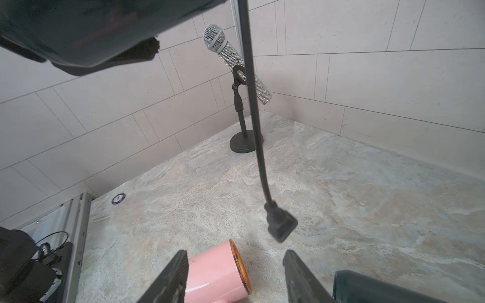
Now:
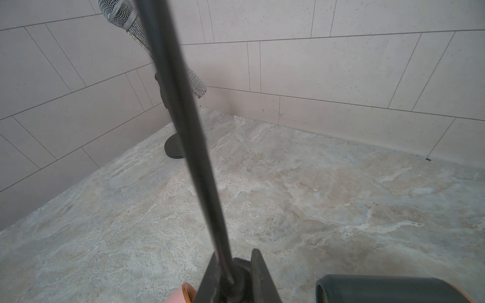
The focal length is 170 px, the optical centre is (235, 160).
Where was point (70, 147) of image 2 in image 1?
[168, 133]
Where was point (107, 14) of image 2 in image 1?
[208, 44]
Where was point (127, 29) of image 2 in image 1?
[218, 53]
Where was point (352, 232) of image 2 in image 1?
[392, 251]
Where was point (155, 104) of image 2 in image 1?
[228, 105]
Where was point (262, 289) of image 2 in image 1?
on the gripper
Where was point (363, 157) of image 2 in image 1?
[435, 183]
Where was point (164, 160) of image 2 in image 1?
[228, 153]
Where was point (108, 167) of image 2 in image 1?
[189, 151]
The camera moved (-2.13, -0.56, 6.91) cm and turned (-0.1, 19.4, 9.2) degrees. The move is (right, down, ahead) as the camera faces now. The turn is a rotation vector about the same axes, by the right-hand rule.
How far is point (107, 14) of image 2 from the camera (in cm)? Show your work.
Same point in image 1: (208, 44)
Lens distortion: small, but non-square pixels can throw off triangulation
Depth ~ 29.0 cm
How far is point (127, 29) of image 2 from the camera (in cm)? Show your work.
Same point in image 1: (218, 53)
Lens distortion: small, but non-square pixels can throw off triangulation
Depth ~ 31.6 cm
